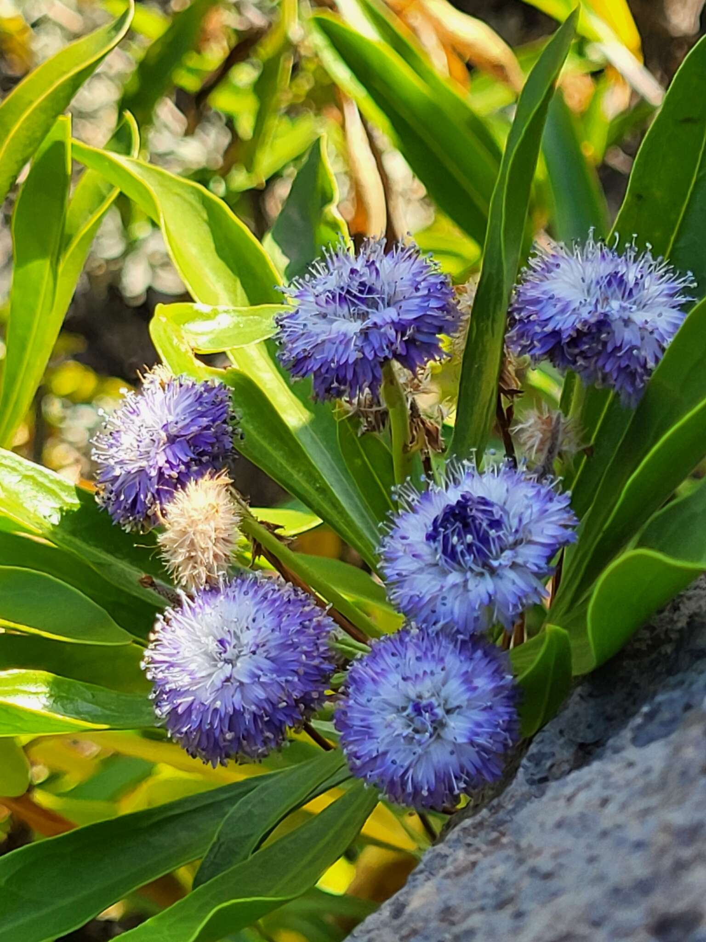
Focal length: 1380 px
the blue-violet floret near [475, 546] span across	19 millimetres.
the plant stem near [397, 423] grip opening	2 millimetres.
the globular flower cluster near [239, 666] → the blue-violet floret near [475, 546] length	26 millimetres.
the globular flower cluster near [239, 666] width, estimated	19 millimetres.
